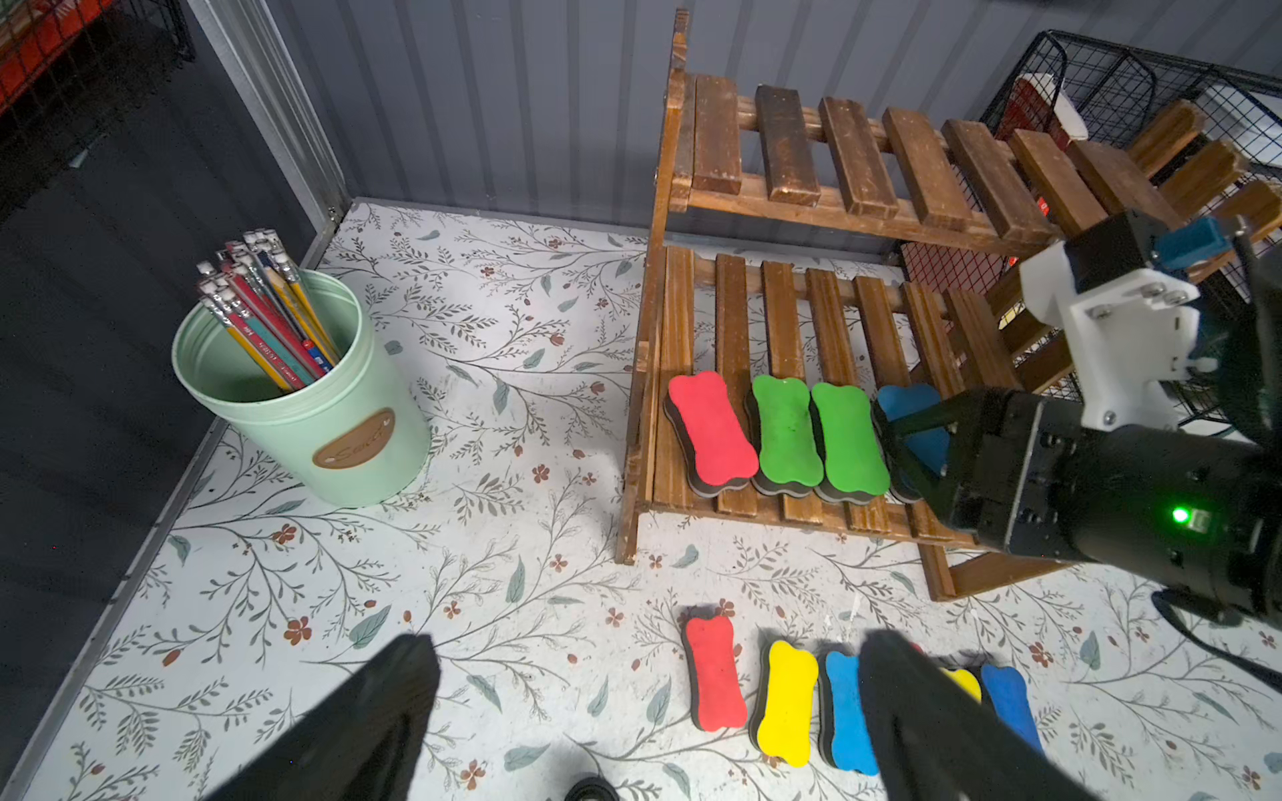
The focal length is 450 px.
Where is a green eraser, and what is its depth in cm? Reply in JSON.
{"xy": [857, 476], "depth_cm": 26.2}
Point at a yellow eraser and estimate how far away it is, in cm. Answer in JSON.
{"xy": [794, 669], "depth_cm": 34.3}
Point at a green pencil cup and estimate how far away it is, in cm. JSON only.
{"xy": [344, 432], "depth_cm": 30.7}
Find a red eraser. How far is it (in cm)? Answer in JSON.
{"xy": [718, 710], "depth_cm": 32.3}
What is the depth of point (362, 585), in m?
0.36
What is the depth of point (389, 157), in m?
0.57
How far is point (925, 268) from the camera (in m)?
0.59
